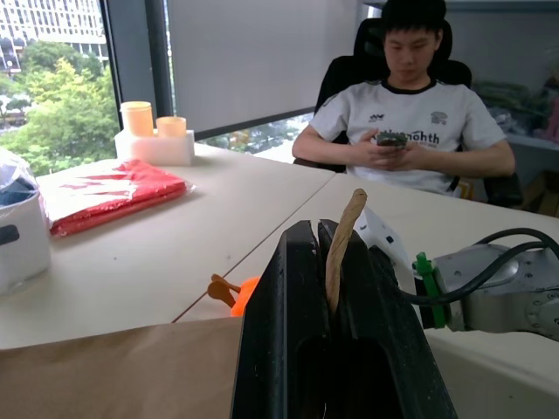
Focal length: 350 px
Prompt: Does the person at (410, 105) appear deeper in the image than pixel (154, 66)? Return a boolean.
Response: True

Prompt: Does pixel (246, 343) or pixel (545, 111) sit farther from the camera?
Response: pixel (545, 111)

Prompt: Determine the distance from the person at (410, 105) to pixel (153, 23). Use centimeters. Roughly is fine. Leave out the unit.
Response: 70

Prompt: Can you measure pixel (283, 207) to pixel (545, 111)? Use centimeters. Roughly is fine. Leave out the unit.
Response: 122

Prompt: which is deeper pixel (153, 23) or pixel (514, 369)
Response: pixel (153, 23)

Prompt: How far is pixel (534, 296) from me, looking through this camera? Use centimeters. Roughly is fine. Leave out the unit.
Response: 24

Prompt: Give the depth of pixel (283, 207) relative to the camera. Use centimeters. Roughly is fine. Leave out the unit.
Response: 59

